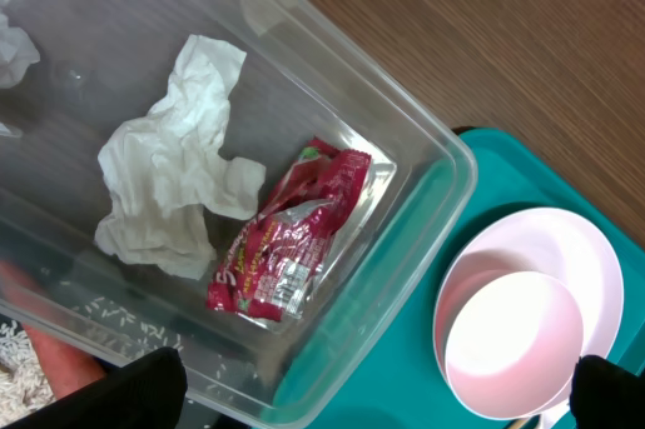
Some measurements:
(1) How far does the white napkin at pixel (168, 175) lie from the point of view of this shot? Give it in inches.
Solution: 9.5in
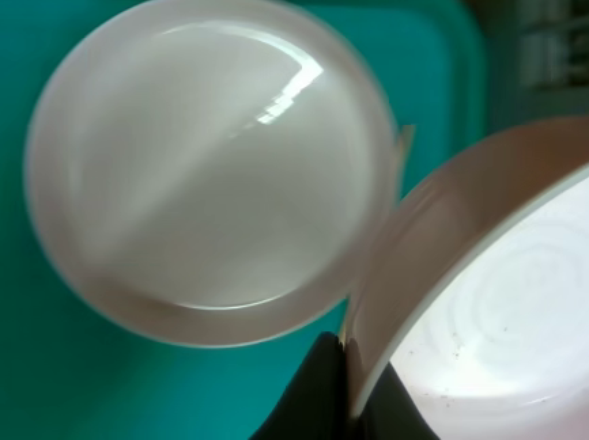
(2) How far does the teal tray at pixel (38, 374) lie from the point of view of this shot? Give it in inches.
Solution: 9.3in
